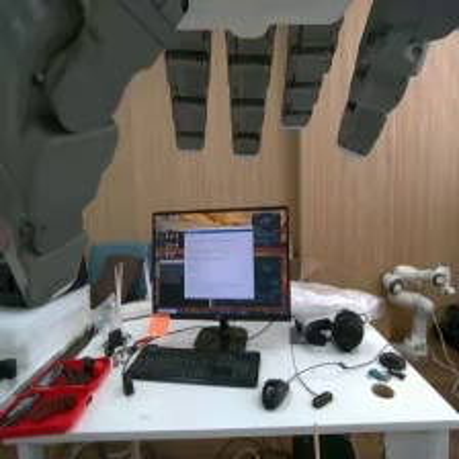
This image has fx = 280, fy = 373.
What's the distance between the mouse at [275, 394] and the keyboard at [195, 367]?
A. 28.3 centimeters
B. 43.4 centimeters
A. 28.3 centimeters
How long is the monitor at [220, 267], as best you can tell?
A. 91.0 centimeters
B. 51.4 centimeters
B. 51.4 centimeters
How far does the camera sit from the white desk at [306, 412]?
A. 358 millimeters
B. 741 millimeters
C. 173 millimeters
B. 741 millimeters
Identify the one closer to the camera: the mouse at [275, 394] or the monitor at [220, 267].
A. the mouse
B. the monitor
A. the mouse
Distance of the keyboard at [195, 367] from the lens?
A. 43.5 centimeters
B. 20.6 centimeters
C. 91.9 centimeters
C. 91.9 centimeters
